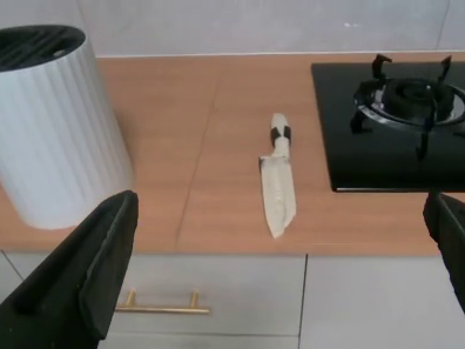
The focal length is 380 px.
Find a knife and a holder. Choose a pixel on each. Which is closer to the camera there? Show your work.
Knife: pixel (278, 192), depth ~ 49.7 cm
Holder: pixel (35, 123), depth ~ 38.2 cm
Comparison: 38.2 < 49.7
Answer: holder
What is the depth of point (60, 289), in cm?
8.8
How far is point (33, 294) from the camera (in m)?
0.085
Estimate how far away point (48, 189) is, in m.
0.429
